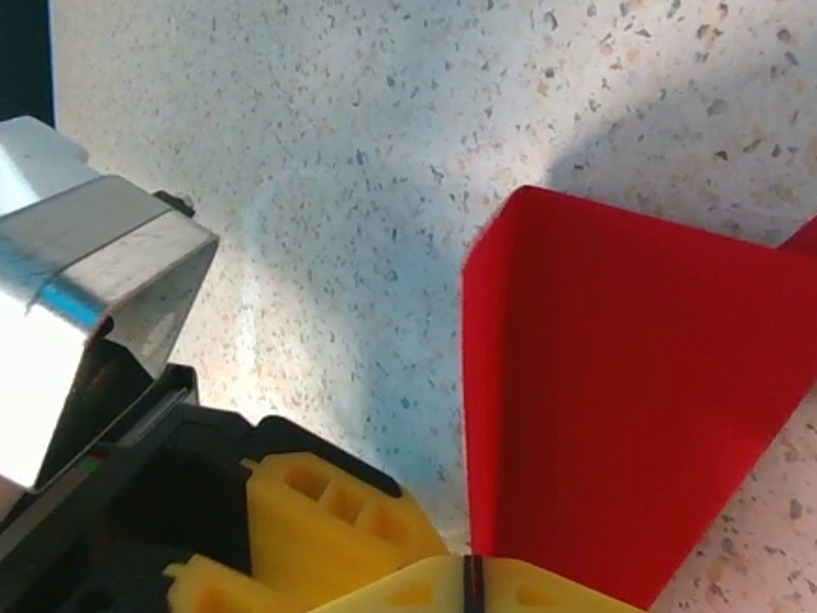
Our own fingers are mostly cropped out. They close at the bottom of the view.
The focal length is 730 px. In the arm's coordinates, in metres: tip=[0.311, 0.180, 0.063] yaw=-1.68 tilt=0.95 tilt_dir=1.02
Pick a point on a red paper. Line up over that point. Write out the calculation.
Red paper: pixel (644, 352)
Where the gripper would land: (718, 505)
Gap right in the image ~ -0.014 m
Gap up in the image ~ 0.026 m
Image right, in the arm's axes = (cos(yaw), sin(yaw)) = (cos(-1.68), sin(-1.68)) = (-0.109, -0.994)
Image up, in the arm's axes = (-sin(yaw), cos(yaw)) = (0.994, -0.109)
Move = gap right * image right + gap up * image up = -0.014 * (-0.109, -0.994) + 0.026 * (0.994, -0.109) = (0.027, 0.011) m
Target = tip + move = (0.311, 0.180) + (0.027, 0.011) = (0.338, 0.191) m
Length of the move = sqrt(0.027**2 + 0.011**2) = 0.029 m
Lined up before the move (within 0.02 m)? 0.029 >= 0.02, so no
